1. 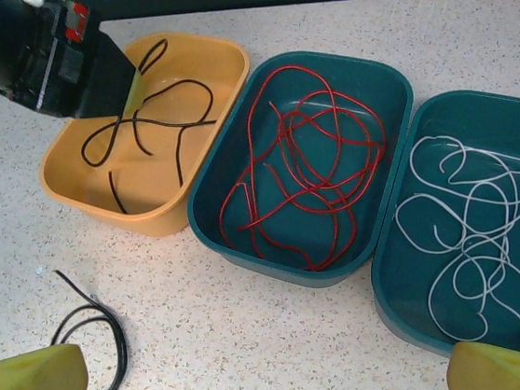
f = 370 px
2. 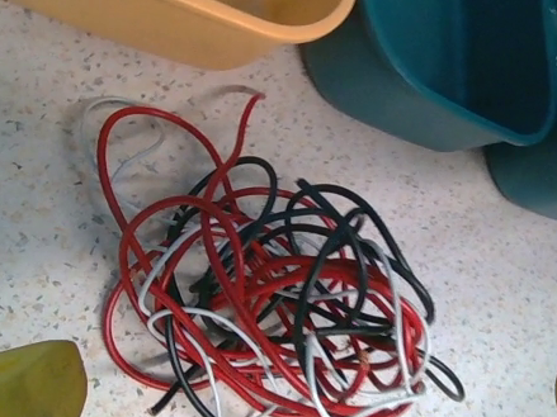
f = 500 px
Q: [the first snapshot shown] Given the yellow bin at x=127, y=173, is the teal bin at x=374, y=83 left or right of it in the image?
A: Right
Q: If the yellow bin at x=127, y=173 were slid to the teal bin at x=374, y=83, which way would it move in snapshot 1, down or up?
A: Up
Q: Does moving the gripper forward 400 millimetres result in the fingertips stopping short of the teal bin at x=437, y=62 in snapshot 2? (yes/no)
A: No
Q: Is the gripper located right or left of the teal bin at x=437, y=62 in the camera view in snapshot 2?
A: Left
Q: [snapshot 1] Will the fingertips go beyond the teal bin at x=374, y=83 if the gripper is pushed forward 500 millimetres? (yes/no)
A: Yes
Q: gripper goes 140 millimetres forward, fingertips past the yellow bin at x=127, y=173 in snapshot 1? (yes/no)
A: No
